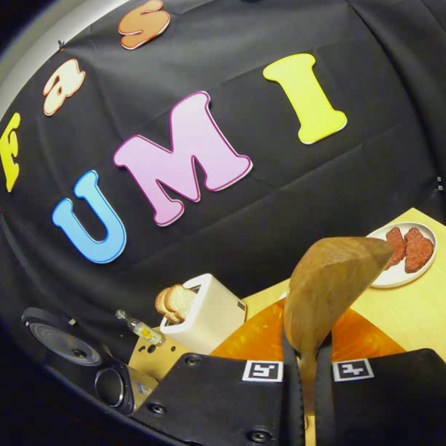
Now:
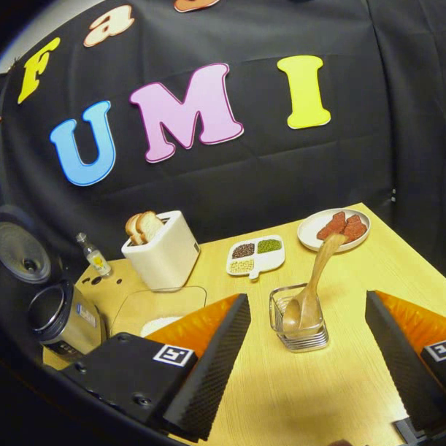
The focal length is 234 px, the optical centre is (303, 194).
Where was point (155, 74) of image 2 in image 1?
[131, 126]
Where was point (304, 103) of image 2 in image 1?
[311, 110]
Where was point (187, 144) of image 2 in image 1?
[195, 197]
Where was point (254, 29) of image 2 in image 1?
[220, 44]
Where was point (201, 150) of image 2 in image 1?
[212, 198]
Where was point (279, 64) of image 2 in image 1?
[266, 74]
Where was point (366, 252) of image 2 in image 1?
[442, 275]
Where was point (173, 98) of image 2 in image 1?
[159, 149]
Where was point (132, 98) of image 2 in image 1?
[116, 160]
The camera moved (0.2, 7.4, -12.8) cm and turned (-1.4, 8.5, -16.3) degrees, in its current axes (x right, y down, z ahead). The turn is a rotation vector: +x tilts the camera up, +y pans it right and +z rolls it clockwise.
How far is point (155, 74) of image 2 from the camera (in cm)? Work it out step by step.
Match in image 1: (131, 126)
Lens distortion: too large to triangulate
Estimated depth ≈ 58.7 cm
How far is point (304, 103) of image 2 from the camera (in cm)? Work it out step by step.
Match in image 1: (311, 110)
Lens distortion: too large to triangulate
Estimated depth ≈ 78.7 cm
